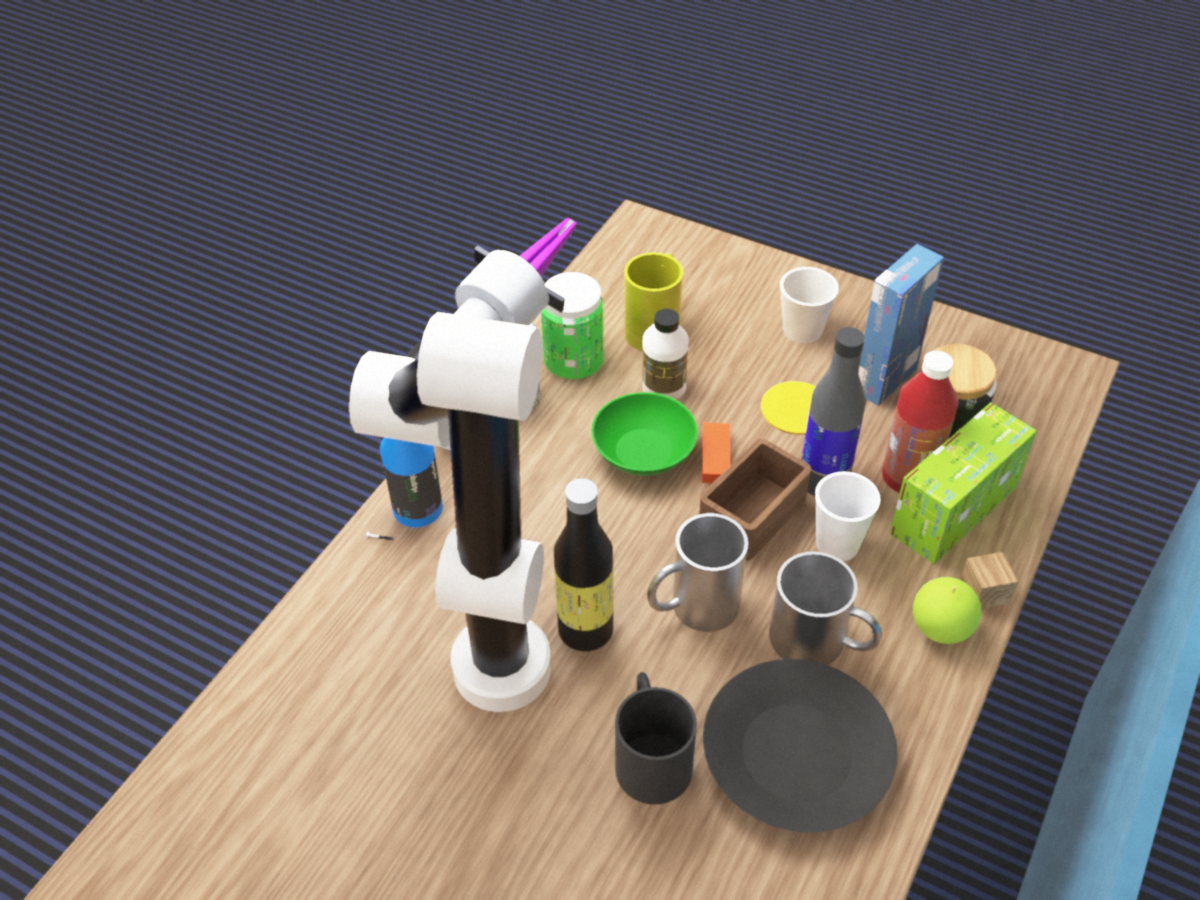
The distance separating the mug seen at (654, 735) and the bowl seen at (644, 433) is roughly 0.41 meters.
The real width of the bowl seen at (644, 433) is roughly 0.13 meters.
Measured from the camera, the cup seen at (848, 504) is 1.45 meters away.
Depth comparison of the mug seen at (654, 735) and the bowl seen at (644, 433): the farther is the bowl.
